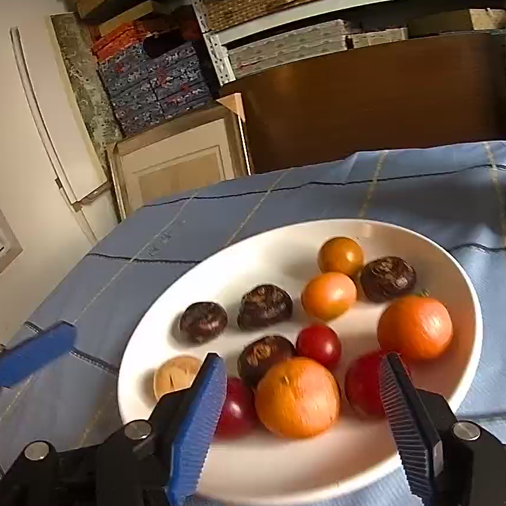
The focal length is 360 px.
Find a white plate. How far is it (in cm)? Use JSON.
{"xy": [258, 469], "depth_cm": 18.0}
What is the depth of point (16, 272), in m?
1.001
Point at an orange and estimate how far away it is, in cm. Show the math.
Pixel: (296, 396)
Endpoints: (255, 408), (337, 388)
Span in pixels = sqrt((337 - 255)^2 + (408 - 388)^2) = 84 px
Real span: about 4.5 cm
Depth = focal length * real span / span in pixels = 360 * 4.5 / 84 = 19.3 cm
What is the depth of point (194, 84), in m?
1.184
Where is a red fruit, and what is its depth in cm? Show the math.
Pixel: (316, 342)
Endpoints: (298, 333), (341, 353)
Span in pixels = sqrt((341 - 298)^2 + (353 - 333)^2) = 47 px
Real span: about 3.0 cm
Depth = focal length * real span / span in pixels = 360 * 3.0 / 47 = 23.0 cm
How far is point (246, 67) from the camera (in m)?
1.070
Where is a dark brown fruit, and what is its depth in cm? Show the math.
Pixel: (388, 279)
Endpoints: (361, 287), (413, 268)
Span in pixels = sqrt((413 - 361)^2 + (287 - 268)^2) = 55 px
Real span: about 4.2 cm
Depth = focal length * real span / span in pixels = 360 * 4.2 / 55 = 27.5 cm
